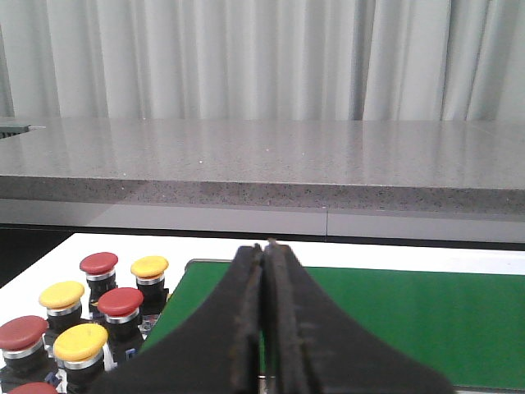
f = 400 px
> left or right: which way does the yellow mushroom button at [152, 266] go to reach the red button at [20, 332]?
left
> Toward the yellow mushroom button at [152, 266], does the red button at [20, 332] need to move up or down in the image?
up
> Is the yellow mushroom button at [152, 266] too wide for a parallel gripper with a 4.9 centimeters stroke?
No
